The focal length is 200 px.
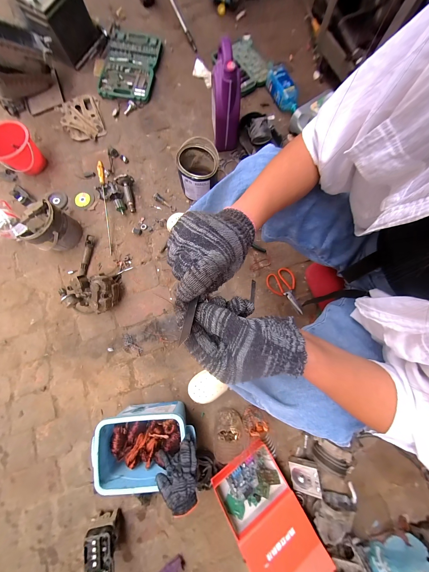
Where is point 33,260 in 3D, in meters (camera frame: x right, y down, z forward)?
(-0.726, -0.101, 0.782)

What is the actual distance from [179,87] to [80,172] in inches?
23.82

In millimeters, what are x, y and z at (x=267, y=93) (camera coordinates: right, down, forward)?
(250, -907, 918)

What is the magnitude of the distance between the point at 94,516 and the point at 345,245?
1.116 metres

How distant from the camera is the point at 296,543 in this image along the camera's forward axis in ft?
1.900

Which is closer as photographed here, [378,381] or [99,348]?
[378,381]

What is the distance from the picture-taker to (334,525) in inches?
24.03

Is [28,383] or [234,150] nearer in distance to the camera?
[28,383]

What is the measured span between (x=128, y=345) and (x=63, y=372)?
251 mm

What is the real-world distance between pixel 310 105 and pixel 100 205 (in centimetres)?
98.0

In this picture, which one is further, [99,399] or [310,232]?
[99,399]

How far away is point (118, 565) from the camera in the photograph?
63.1 cm

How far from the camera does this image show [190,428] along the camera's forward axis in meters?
0.603

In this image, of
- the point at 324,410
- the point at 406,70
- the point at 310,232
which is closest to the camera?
the point at 406,70

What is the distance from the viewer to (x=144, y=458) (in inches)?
24.29

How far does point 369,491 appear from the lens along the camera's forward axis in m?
0.687

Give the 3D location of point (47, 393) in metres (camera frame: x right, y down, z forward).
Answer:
(-0.612, 0.394, 0.715)

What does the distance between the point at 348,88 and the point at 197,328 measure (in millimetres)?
330

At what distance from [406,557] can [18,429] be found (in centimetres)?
130.1

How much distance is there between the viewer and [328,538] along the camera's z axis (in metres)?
0.608

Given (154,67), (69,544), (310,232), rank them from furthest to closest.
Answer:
(154,67) > (69,544) > (310,232)

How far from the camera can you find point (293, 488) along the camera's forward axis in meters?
0.656

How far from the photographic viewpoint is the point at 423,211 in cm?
18.8
